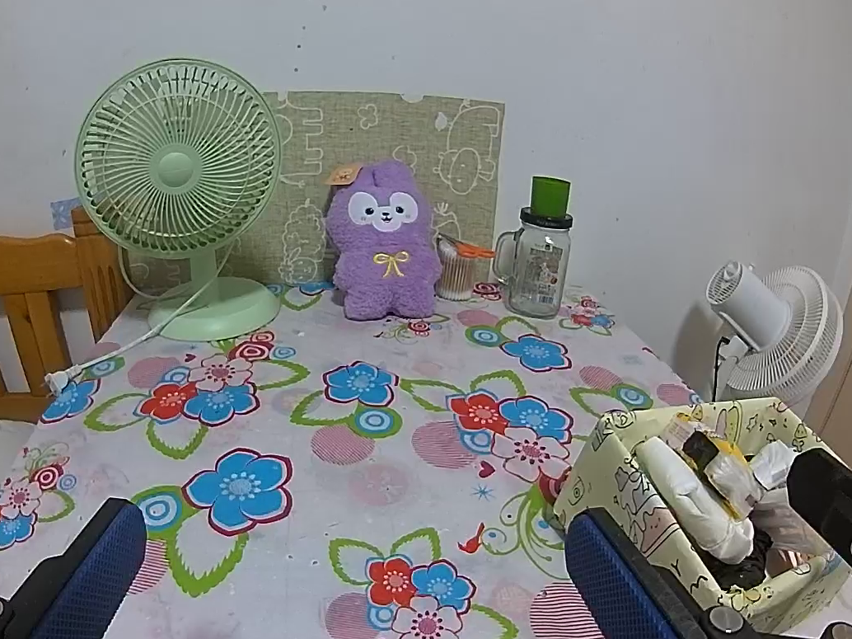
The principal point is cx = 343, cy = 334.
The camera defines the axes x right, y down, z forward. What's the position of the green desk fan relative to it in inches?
(-6.6, -7.9, 17.5)
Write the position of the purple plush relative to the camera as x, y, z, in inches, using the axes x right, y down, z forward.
(1.2, -7.0, 24.8)
